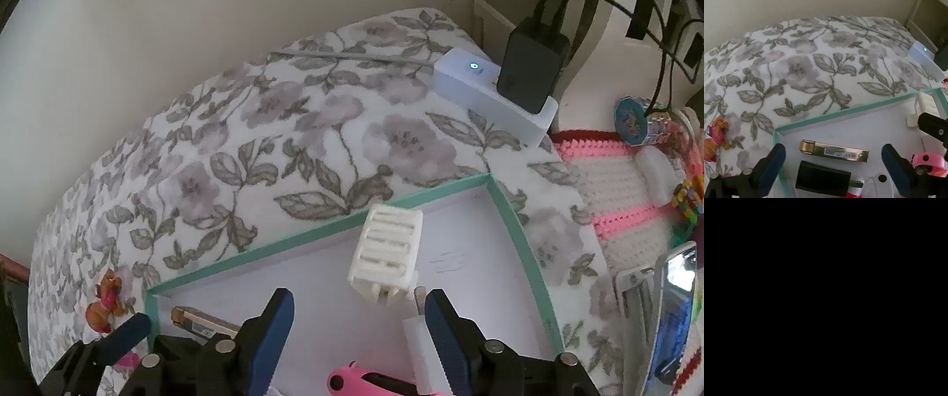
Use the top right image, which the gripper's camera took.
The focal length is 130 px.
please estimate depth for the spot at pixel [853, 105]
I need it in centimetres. 19.0 centimetres
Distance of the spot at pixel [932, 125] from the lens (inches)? 3.4 inches
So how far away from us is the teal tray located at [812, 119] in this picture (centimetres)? 15.0 centimetres
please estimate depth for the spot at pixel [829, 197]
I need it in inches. 5.0 inches
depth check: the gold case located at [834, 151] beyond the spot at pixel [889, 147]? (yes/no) Yes
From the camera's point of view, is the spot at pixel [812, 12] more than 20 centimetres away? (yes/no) Yes
